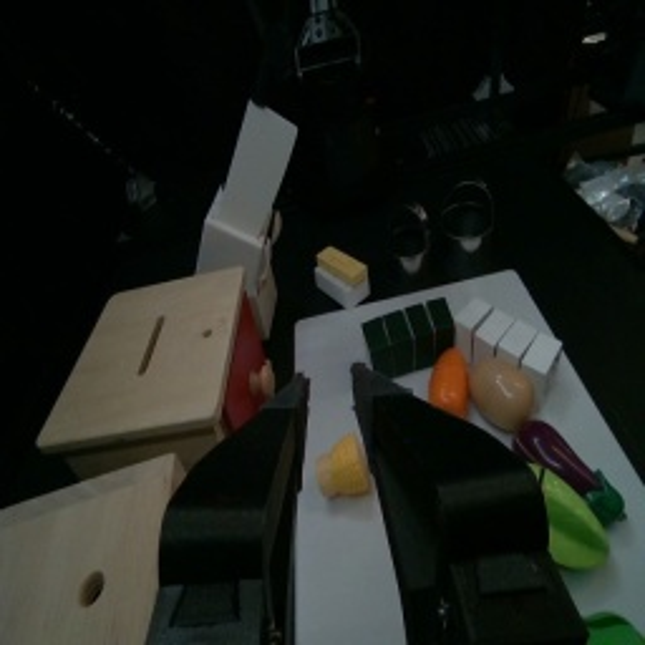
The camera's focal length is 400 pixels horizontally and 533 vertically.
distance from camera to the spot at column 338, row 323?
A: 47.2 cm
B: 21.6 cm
A
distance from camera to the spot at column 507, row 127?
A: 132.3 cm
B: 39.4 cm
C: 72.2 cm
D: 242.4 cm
C
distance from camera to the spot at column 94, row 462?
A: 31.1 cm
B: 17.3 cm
A
